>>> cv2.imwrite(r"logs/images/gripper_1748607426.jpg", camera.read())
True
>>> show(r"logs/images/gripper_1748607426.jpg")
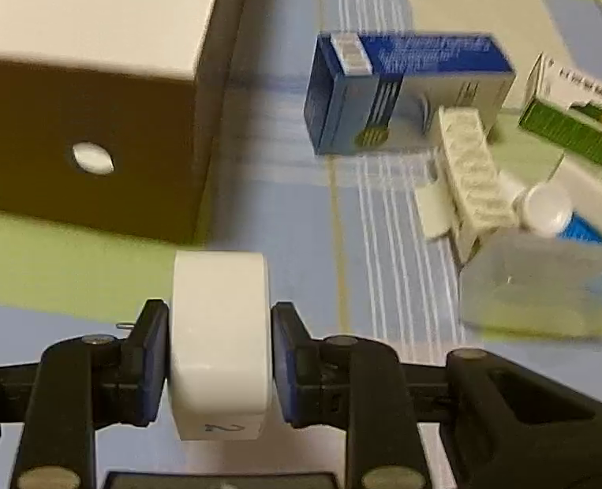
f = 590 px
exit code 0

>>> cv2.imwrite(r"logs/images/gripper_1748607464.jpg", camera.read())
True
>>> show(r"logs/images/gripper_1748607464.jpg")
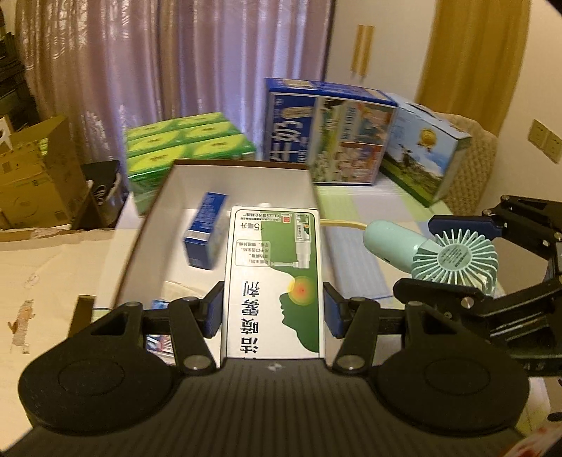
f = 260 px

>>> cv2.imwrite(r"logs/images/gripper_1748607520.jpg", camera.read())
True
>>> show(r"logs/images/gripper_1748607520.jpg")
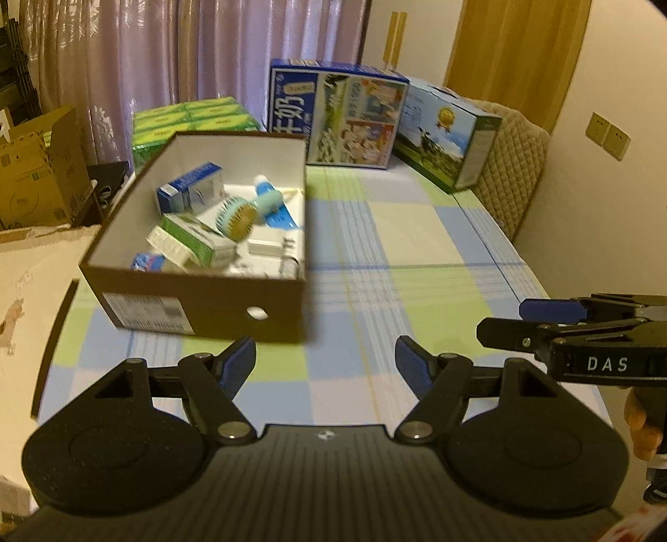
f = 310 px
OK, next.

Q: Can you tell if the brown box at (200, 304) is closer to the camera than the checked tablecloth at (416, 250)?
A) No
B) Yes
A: B) Yes
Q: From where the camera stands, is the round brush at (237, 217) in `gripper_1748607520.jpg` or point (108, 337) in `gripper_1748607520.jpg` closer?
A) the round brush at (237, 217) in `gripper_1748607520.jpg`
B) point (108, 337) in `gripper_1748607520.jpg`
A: B) point (108, 337) in `gripper_1748607520.jpg`
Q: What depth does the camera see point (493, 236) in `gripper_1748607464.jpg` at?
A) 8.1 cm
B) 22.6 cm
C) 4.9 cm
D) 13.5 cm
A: D) 13.5 cm
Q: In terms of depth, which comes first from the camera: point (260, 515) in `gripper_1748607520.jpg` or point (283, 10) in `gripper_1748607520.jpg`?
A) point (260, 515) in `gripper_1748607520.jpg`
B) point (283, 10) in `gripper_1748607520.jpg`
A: A) point (260, 515) in `gripper_1748607520.jpg`
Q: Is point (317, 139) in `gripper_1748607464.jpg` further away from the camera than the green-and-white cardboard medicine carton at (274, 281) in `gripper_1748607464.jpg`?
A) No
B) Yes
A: B) Yes
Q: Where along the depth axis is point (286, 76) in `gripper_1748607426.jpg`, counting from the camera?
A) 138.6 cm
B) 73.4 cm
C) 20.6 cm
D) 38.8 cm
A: D) 38.8 cm
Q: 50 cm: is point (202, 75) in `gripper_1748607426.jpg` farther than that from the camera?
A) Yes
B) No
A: B) No
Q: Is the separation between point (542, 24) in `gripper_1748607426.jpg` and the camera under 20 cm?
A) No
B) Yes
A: A) No
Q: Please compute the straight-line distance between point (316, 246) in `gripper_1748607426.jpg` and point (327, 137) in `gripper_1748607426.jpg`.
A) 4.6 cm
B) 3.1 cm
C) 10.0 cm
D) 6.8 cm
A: D) 6.8 cm
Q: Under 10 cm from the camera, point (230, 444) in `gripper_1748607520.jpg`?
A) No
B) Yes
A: B) Yes
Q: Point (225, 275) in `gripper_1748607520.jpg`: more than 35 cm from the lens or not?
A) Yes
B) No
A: B) No
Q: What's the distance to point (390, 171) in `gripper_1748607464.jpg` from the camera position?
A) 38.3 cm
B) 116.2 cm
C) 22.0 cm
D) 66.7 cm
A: D) 66.7 cm
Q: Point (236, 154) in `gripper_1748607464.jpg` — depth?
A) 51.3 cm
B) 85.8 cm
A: A) 51.3 cm
